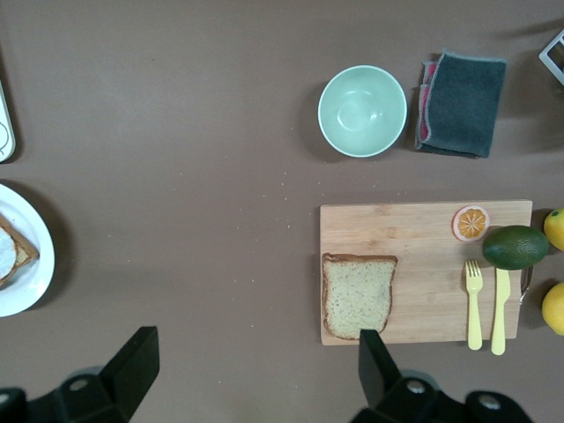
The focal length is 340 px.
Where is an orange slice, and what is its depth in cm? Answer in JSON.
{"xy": [471, 222], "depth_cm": 52.3}
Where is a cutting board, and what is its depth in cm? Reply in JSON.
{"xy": [414, 233], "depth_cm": 53.1}
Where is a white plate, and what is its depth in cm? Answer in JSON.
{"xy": [26, 286], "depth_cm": 54.1}
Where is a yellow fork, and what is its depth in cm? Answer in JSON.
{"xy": [474, 282], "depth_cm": 53.6}
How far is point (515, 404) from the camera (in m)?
0.10
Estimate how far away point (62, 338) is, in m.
0.58
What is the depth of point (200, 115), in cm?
51.0
